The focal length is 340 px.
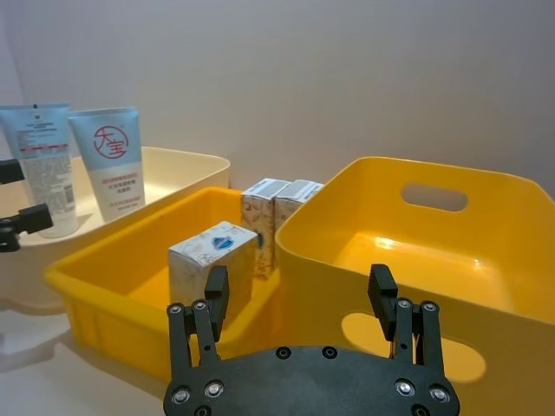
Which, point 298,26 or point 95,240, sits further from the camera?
point 298,26

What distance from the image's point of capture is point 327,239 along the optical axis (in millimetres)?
366

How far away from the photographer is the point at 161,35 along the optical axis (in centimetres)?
55.1

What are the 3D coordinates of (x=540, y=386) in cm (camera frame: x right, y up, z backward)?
(13.3, -9.1, -17.2)

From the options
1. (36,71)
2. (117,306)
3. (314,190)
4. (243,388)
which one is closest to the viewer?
(243,388)

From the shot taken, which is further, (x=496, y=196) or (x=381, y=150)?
(x=381, y=150)

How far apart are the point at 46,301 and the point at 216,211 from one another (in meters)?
0.217

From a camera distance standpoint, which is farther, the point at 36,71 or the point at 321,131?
the point at 36,71

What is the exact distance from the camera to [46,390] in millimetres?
254

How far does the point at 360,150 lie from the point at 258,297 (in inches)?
11.95

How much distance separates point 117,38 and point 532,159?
0.658 m

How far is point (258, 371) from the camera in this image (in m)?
0.110

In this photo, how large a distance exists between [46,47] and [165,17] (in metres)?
0.310

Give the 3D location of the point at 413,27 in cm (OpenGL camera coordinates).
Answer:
(16.1, 21.7, -40.4)

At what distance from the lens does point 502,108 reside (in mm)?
396

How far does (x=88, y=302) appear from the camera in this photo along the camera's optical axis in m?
0.243

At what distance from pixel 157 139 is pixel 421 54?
460mm

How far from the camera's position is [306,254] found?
31.0 cm

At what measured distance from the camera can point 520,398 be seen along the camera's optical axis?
179 millimetres

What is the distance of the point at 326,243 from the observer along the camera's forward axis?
36.7 cm

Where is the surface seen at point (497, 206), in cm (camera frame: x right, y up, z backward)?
(26.3, 0.2, -40.7)

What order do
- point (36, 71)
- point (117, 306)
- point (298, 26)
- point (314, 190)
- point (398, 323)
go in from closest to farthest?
point (398, 323) → point (117, 306) → point (314, 190) → point (298, 26) → point (36, 71)

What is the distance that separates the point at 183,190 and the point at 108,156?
9.4 centimetres
